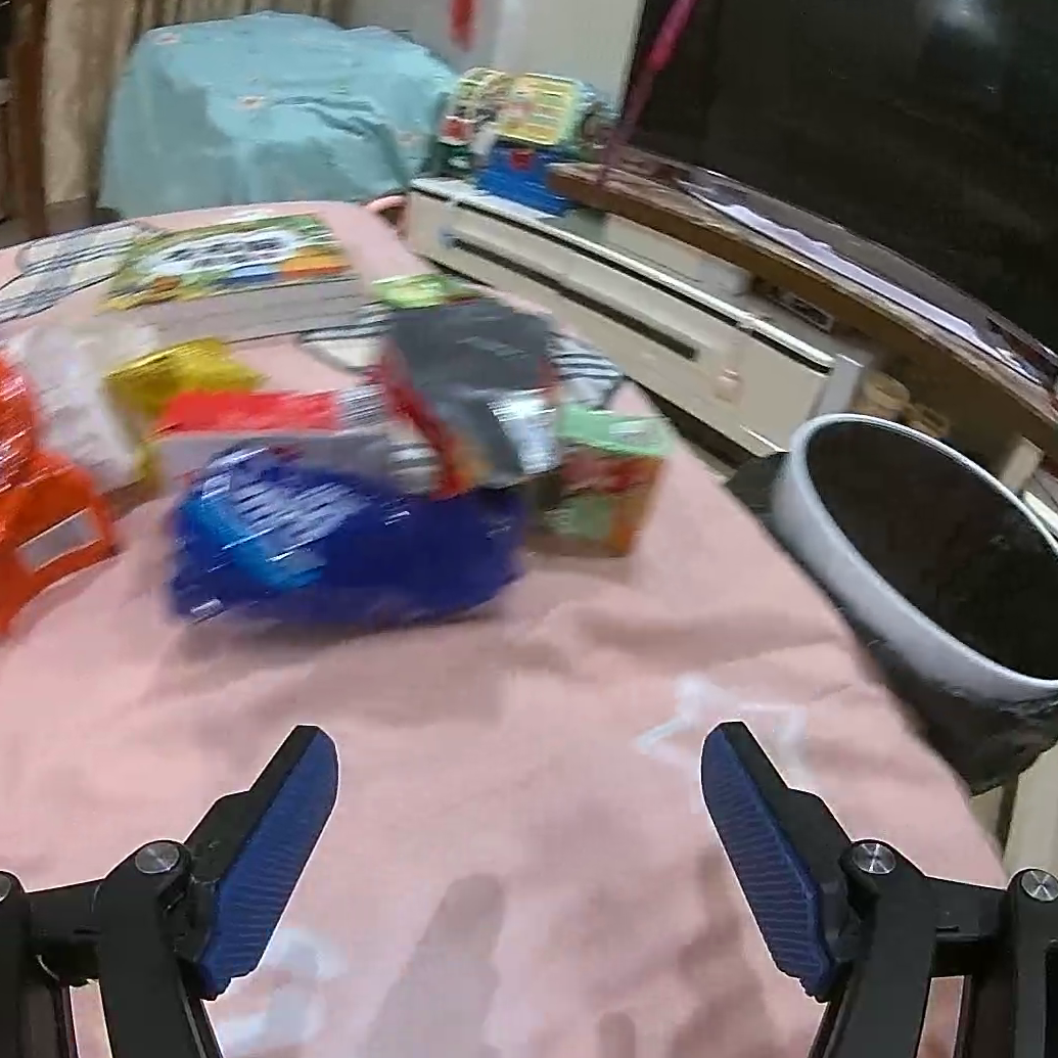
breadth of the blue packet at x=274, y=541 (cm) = 5
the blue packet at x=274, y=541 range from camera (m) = 0.17
